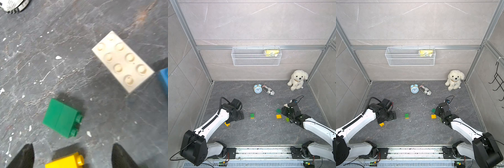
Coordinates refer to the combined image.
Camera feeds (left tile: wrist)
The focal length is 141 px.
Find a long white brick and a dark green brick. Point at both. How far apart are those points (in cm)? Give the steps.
Long white brick: pixel (122, 61), depth ≈ 15.3 cm
Dark green brick: pixel (62, 118), depth ≈ 16.8 cm
Offset across the image ≈ 9.1 cm
Depth offset = 16.8 - 15.3 = 1.5 cm
Straight-line distance = sqrt(offset across the image^2 + depth offset^2) = sqrt(9.1^2 + 1.5^2) = 9.2 cm
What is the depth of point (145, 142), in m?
0.146
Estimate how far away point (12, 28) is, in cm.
25.7
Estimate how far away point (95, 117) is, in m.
0.169
